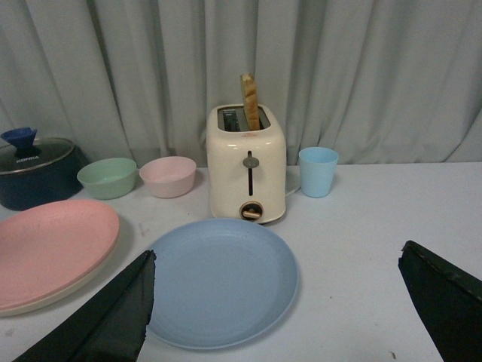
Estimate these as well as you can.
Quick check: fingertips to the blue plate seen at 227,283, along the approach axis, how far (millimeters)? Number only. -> 214
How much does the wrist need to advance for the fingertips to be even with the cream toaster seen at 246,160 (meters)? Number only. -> 0.327
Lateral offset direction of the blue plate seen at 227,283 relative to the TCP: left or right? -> left
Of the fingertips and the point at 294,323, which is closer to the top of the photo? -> the fingertips
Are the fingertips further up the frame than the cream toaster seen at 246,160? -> no
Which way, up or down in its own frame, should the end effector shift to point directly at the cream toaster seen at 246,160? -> down
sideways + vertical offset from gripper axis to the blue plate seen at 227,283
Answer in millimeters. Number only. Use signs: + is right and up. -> [-28, -255]
